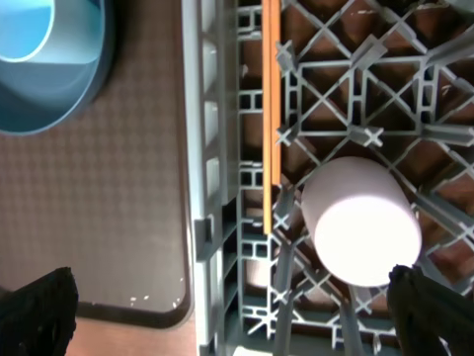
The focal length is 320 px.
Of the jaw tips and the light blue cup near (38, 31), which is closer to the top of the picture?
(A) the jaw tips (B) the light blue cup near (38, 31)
(B) the light blue cup near (38, 31)
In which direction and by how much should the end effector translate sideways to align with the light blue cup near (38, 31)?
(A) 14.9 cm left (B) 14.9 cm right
(A) 14.9 cm left
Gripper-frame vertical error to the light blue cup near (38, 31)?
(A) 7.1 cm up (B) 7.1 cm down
(A) 7.1 cm up
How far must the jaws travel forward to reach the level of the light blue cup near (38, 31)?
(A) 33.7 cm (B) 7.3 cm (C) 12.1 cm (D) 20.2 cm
(D) 20.2 cm
